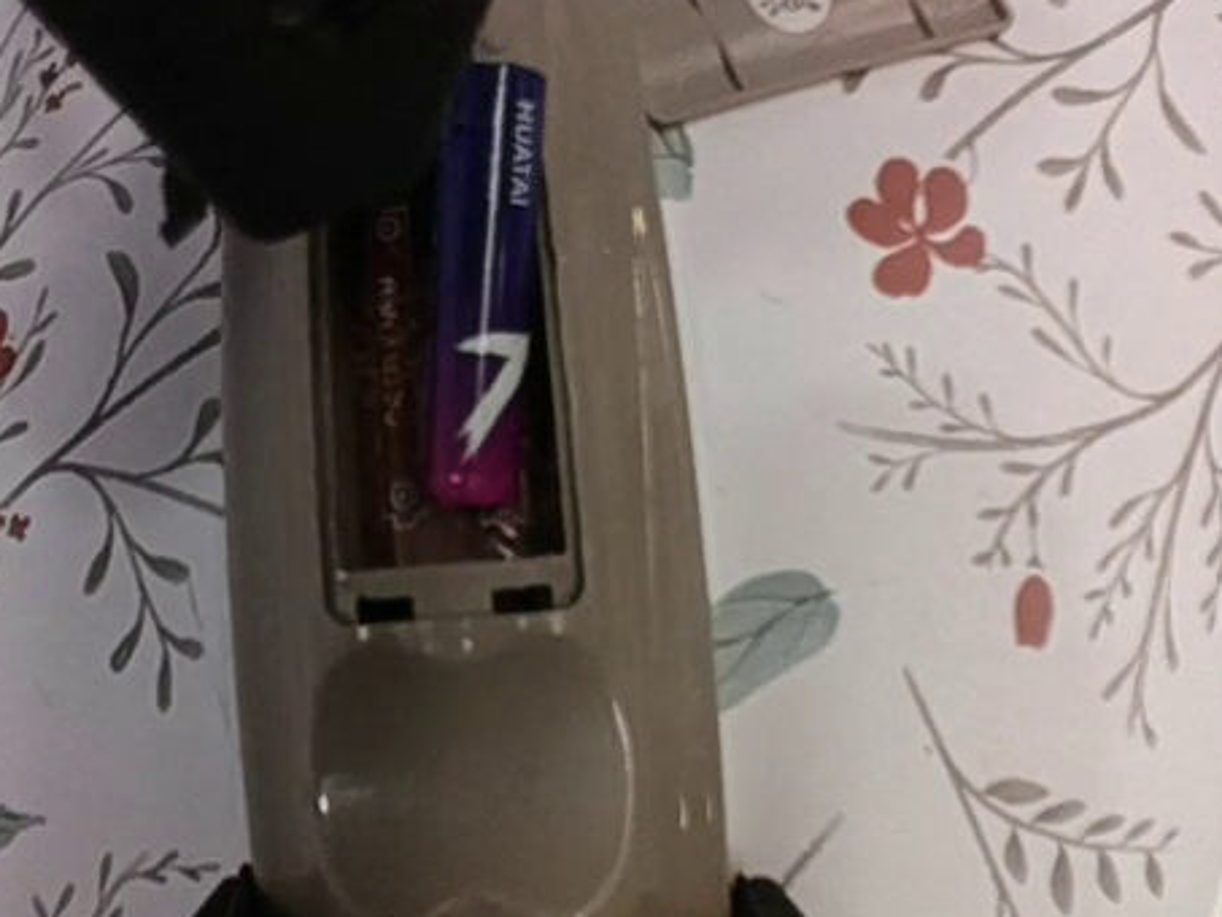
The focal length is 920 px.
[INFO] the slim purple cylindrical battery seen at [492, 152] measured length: 4.3 cm.
